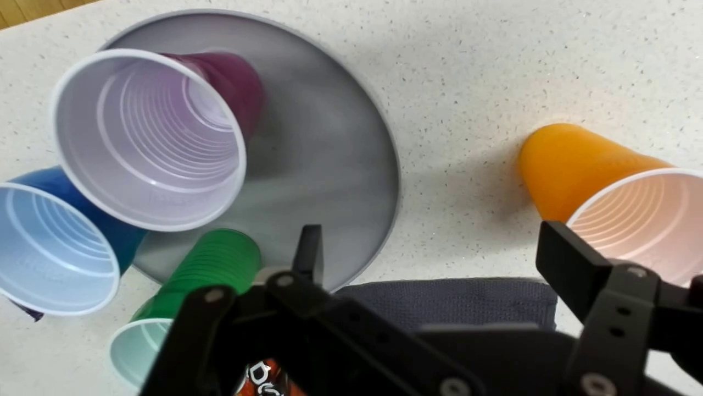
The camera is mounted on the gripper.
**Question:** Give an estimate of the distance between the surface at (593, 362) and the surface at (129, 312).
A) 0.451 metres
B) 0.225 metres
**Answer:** A)

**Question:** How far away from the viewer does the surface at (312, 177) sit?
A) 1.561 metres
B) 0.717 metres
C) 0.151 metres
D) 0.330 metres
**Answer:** D)

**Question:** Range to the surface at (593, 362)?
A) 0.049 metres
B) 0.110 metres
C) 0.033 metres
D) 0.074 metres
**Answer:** D)

